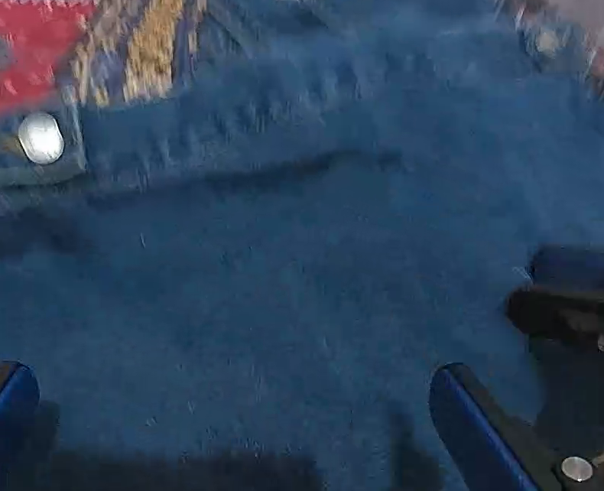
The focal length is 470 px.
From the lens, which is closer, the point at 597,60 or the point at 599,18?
the point at 597,60

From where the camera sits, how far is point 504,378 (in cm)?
16.2

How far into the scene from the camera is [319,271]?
0.576 feet

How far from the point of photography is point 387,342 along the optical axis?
0.538 feet

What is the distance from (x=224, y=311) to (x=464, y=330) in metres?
0.09

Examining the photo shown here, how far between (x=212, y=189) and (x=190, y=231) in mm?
21

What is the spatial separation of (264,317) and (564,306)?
0.10 metres

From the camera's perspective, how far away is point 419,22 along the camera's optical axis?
0.24 metres

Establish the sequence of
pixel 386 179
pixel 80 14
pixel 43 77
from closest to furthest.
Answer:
pixel 386 179
pixel 43 77
pixel 80 14

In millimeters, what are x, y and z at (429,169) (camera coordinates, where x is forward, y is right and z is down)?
(200, 56, -33)

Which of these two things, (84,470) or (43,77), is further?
(43,77)

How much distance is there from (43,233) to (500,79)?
0.24 m

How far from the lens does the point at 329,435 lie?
0.485 feet

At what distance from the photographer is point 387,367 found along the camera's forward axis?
0.16 meters

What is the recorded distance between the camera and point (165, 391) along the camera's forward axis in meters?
0.15

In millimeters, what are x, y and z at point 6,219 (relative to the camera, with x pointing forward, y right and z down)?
(165, -120, -10)

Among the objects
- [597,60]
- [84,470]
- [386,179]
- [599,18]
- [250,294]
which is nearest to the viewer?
[84,470]

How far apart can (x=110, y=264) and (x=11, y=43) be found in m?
0.20

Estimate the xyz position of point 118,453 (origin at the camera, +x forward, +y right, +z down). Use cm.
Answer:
(13.6, -5.8, 7.0)

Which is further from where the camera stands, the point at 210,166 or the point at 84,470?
the point at 210,166

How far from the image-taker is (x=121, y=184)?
18.2 cm

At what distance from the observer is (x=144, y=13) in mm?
272

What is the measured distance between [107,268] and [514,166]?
193mm
